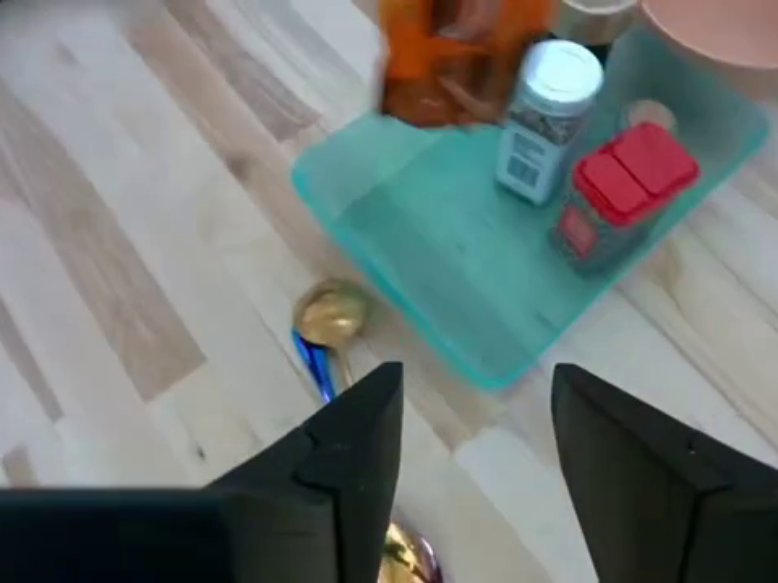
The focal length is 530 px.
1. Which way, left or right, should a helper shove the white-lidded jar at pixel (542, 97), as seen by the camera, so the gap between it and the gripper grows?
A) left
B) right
B
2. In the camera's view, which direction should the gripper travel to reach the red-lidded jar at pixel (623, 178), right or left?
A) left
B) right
B
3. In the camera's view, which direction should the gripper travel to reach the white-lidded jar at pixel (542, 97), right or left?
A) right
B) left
A
